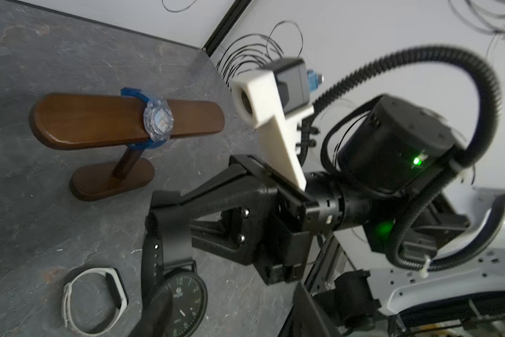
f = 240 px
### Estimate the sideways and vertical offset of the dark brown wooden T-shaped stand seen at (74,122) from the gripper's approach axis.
left 139 mm; up 24 mm

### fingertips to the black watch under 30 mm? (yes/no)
no

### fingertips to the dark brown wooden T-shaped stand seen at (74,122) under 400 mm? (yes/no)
yes

